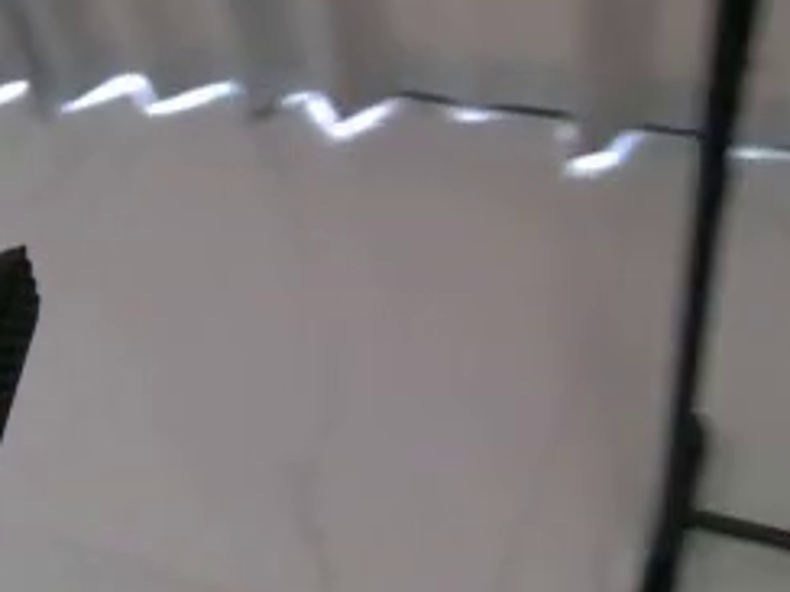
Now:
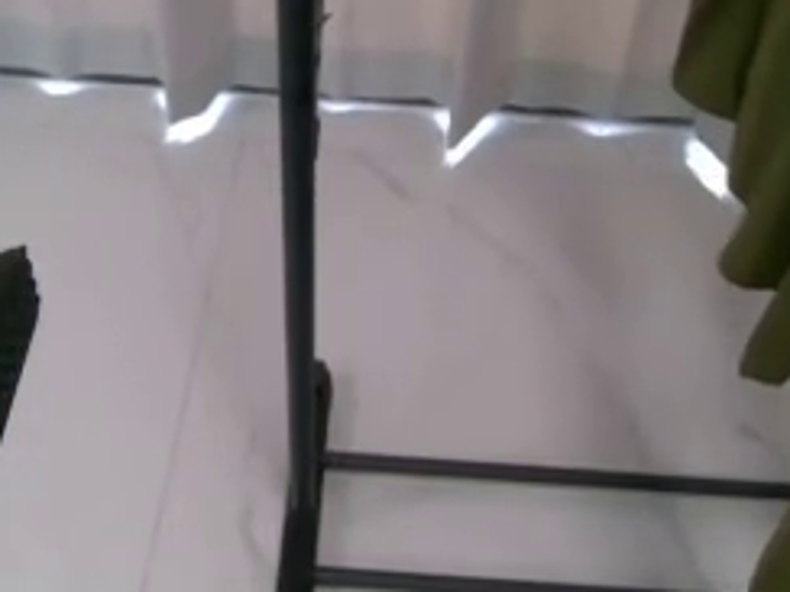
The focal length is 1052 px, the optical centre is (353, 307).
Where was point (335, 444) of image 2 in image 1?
[704, 504]
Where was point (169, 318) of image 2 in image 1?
[549, 350]
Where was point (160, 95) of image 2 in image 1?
[568, 128]
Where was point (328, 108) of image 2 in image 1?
[744, 153]
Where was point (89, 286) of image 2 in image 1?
[470, 313]
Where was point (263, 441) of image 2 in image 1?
[629, 487]
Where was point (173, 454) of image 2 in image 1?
[536, 484]
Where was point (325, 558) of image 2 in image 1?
out of view
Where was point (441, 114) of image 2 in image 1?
out of view
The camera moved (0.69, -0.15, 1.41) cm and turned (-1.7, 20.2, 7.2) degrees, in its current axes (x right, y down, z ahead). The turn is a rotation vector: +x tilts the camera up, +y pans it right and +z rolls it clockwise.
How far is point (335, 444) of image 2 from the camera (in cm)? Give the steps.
Match in image 1: (704, 504)
Lens distortion: small
With the camera's turn undone = (704, 504) rotated by (1.7, -20.2, -7.2) degrees = (340, 442)
Disparity in x = 340 - 335 = 5 px, too small to triangulate
Depth by eye: about 118.1 cm
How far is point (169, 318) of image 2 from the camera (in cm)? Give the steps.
Match in image 1: (549, 350)
Lens distortion: small
With the camera's turn undone = (549, 350) rotated by (1.7, -20.2, -7.2) degrees = (177, 317)
Disparity in x = 177 - 169 = 8 px, too small to triangulate
Depth by eye: about 130.1 cm
